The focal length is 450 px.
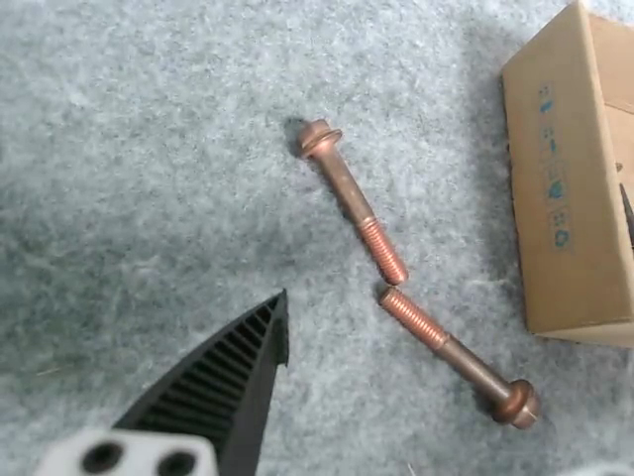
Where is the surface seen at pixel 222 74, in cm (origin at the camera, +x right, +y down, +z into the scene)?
(-4.3, -7.4, 20.3)

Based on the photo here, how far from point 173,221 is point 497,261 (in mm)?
148

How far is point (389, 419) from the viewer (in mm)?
171

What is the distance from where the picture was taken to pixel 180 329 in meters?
0.16

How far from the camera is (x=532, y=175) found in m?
0.22

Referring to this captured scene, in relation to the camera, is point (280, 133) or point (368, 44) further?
point (368, 44)

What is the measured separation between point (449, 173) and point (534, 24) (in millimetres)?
147

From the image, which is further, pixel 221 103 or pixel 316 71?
pixel 316 71

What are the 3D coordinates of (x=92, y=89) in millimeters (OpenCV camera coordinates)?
(-91, -60, 181)

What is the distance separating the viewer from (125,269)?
160mm

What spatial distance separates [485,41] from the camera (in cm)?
27.0

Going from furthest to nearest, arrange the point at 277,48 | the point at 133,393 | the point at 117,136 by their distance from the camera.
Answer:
the point at 277,48 → the point at 117,136 → the point at 133,393

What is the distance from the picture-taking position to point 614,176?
0.589ft

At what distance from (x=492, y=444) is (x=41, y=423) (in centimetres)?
16.3

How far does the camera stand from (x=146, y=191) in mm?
173

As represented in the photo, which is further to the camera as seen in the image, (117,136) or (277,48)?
(277,48)

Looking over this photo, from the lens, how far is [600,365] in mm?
212

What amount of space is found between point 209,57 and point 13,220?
4.20 inches

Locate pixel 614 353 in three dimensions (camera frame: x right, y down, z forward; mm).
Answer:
(144, 56, 217)

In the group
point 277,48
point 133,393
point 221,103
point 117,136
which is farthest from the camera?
point 277,48

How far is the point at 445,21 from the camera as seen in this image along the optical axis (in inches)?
10.41

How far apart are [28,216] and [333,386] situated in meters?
0.12

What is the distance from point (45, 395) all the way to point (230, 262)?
0.239 ft
